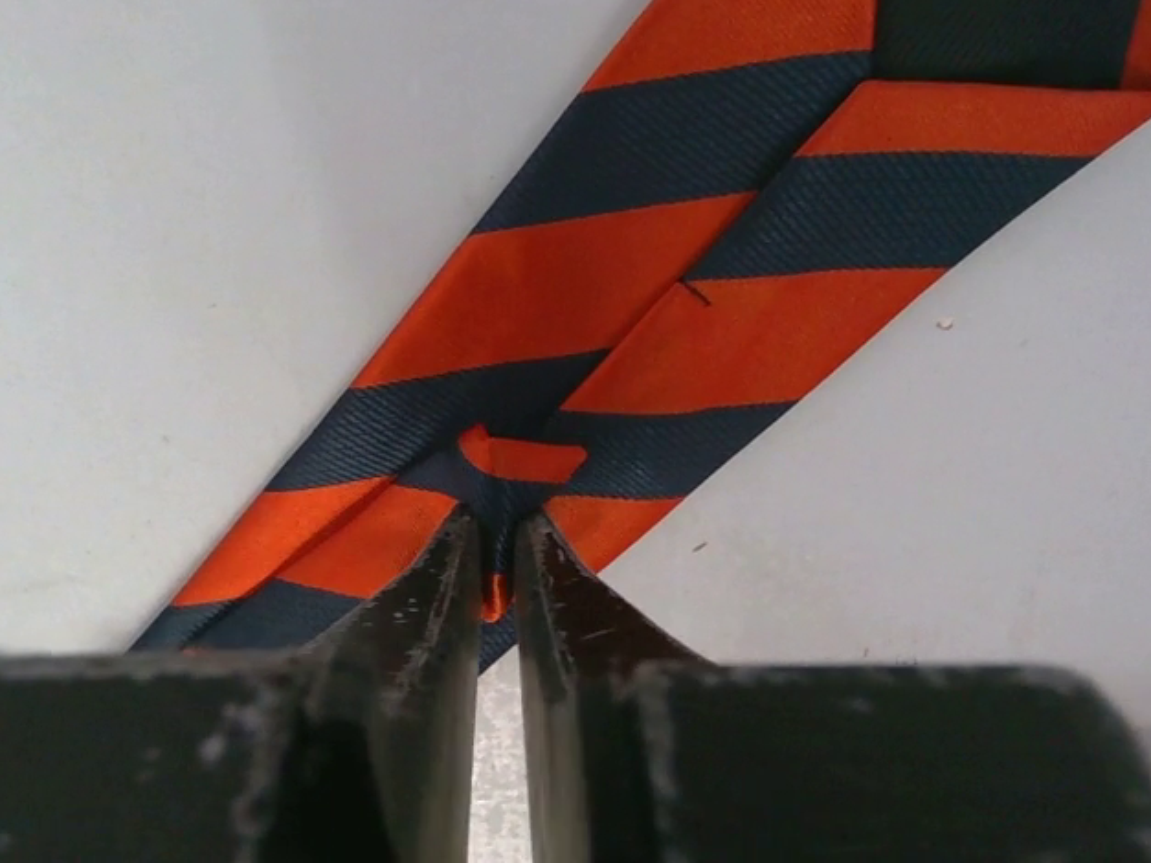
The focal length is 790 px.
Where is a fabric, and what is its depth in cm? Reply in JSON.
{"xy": [808, 136], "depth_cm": 12.2}
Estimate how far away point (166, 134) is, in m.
0.129
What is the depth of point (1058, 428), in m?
0.150
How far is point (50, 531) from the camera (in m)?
0.159
